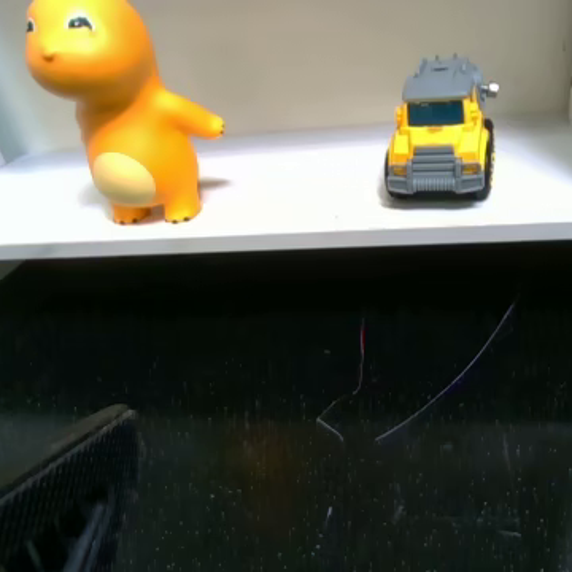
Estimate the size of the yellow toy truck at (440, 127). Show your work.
Actual size ≈ 8.0 cm
Endpoints: (437, 194), (445, 59)
Size in the image = √((445 - 437)² + (194 - 59)²) = 135 px
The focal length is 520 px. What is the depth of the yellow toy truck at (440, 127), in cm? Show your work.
Depth = focal length × actual size / size in the image = 520 × 8.0 / 135 = 30.8 cm
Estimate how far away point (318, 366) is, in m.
0.350
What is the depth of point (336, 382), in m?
0.336
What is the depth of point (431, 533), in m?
0.242
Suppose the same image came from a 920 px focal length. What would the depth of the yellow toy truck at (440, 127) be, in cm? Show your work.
Depth = focal length × actual size / size in the image = 920 × 8.0 / 135 = 54.5 cm
